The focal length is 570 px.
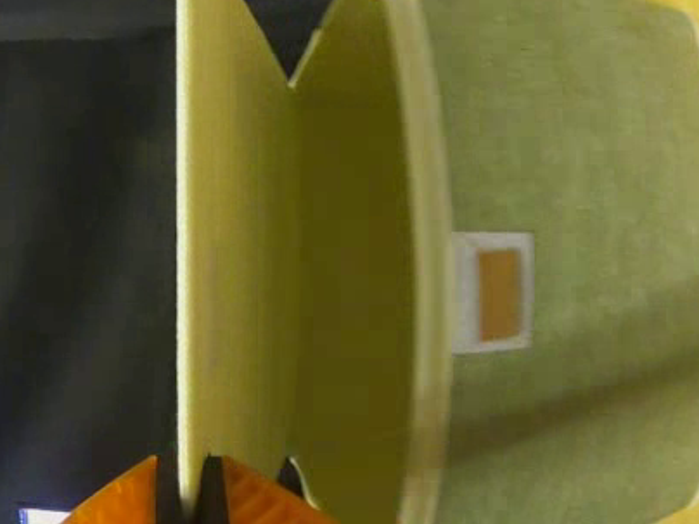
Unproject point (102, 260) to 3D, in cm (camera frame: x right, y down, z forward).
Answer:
(-45.4, 0.0, 98.3)

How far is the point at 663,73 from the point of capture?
8.24 inches

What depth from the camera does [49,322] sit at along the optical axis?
96.5 centimetres

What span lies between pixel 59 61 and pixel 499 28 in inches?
43.17

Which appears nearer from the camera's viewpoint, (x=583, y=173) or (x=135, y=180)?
(x=583, y=173)

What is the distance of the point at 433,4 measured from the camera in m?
0.18

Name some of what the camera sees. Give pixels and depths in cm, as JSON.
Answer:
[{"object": "green felt storage box", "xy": [573, 258], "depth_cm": 19.1}]

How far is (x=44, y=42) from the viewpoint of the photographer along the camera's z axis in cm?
98.7

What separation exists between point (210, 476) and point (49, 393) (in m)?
1.02

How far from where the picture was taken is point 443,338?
17.7 cm

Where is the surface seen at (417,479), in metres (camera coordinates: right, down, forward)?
(0.027, 0.083, 0.179)

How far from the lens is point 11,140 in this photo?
0.97 metres

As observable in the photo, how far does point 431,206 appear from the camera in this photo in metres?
0.17

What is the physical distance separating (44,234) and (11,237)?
0.240 ft

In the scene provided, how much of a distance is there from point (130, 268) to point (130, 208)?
132 millimetres

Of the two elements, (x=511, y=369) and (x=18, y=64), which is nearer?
(x=511, y=369)

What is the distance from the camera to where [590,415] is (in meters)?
0.20
